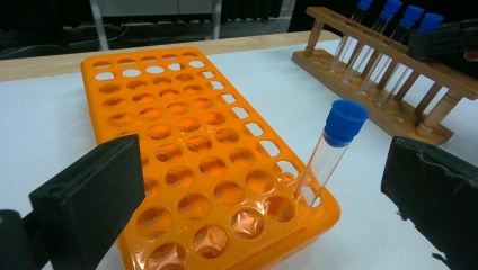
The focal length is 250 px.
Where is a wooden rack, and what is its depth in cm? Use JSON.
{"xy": [403, 119], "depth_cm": 30.4}
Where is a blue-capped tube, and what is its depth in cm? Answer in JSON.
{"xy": [347, 116], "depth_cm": 10.8}
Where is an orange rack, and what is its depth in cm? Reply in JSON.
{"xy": [220, 218], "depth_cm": 13.6}
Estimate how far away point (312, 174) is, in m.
0.137
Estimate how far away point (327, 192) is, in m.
0.159
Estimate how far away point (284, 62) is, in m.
0.409
